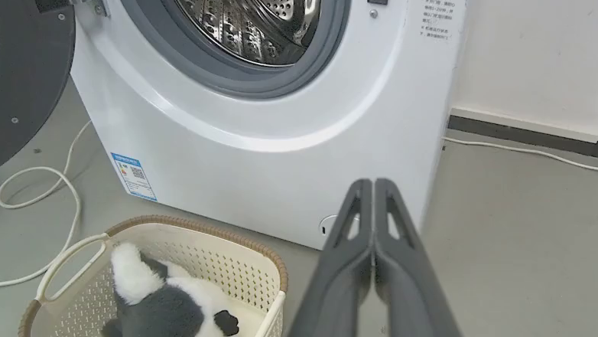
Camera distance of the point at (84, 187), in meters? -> approx. 0.923 m
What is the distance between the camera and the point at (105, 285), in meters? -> approx. 0.606 m
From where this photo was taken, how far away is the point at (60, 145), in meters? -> approx. 1.064 m
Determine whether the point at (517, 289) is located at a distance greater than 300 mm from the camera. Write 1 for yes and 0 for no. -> 1
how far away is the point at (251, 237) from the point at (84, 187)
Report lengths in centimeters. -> approx. 43.5 cm
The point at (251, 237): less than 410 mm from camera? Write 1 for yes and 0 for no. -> 0
